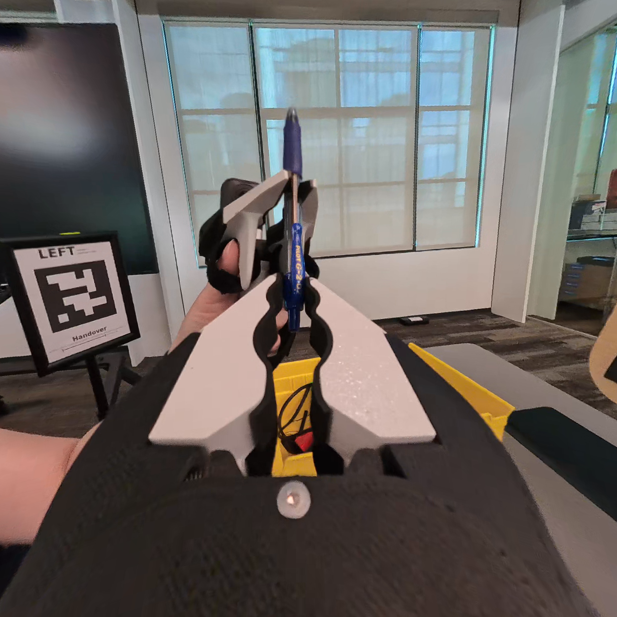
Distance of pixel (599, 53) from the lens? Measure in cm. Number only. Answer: 280
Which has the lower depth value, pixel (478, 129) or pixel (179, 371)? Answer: pixel (179, 371)
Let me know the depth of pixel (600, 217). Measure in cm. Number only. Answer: 280
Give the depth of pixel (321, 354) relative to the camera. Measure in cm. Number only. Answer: 11
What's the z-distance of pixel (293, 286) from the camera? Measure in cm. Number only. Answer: 14
